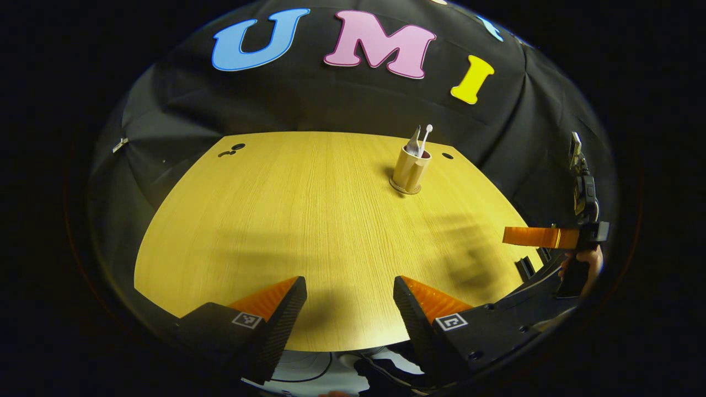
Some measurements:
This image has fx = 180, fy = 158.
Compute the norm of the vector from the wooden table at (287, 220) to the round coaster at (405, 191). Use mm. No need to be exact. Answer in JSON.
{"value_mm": 296}
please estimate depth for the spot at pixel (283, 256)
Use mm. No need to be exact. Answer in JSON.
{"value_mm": 276}
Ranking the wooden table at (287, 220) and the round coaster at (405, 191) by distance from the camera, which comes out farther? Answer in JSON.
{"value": "round coaster"}
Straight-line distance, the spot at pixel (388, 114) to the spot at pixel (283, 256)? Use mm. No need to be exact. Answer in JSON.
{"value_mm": 640}
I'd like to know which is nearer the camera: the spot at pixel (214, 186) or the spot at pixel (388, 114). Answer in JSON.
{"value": "spot at pixel (214, 186)"}
